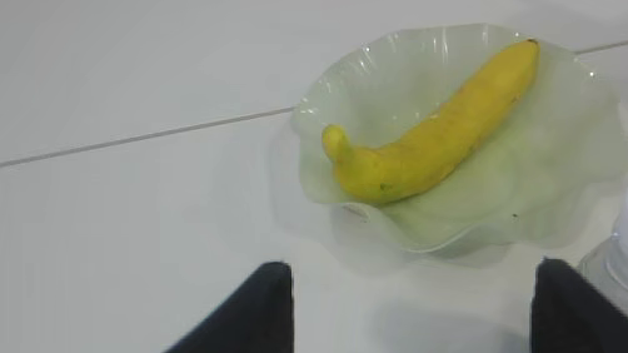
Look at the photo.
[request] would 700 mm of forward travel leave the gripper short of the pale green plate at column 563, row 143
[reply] no
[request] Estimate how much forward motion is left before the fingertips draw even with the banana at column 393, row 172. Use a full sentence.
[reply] The axial distance from the jaws to the banana at column 393, row 172 is 10.1 in.
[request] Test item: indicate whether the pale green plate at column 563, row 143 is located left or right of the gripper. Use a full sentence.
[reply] To grasp the pale green plate at column 563, row 143, the jaws have to slide right.
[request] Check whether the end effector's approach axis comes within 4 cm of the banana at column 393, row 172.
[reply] no
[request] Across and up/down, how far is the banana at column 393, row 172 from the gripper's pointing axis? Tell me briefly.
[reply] The gripper should go 0.4 in left and 3.2 in down.
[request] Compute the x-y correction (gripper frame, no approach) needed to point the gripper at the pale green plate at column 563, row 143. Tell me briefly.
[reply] Move the gripper 4.3 in right and 3.1 in down.
